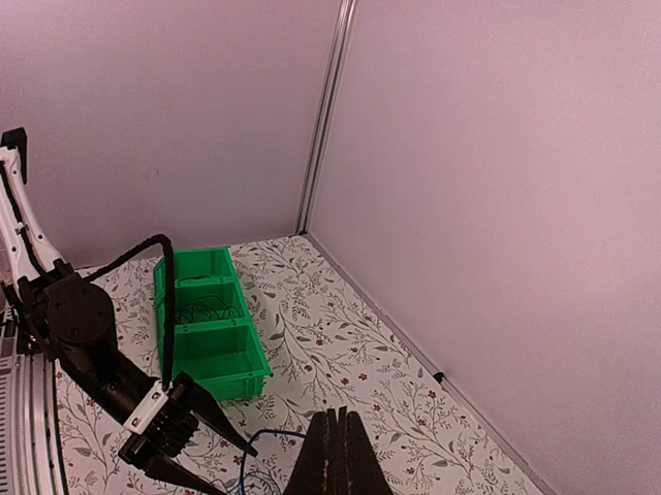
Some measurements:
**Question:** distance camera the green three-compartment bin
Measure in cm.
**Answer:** 57.2 cm

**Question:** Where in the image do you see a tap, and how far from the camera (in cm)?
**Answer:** I'd need a view that shows the tap, and this one doesn't.

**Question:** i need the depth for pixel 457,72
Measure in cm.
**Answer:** 57.7 cm

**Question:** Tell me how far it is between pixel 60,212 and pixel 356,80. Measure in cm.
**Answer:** 80.2 cm

